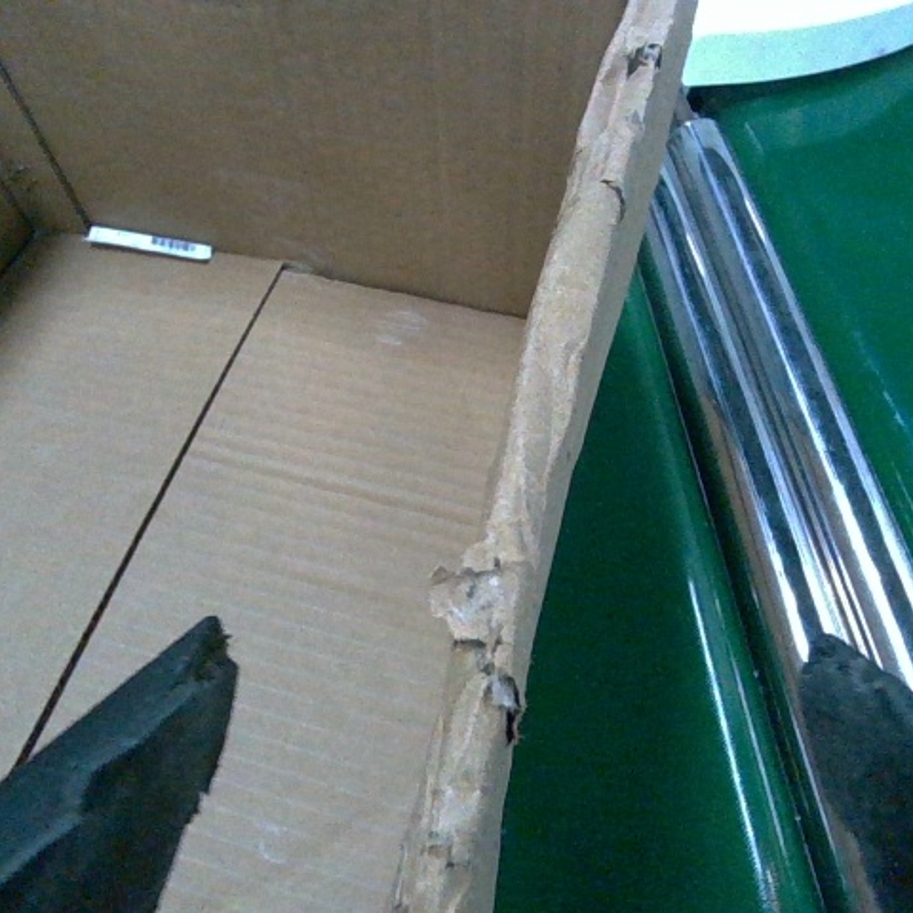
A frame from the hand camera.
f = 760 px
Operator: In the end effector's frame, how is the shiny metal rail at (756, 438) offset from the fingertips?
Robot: Right: 4.8 inches / down: 3.2 inches / forward: 8.6 inches
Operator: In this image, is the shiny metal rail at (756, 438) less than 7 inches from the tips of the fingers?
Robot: No
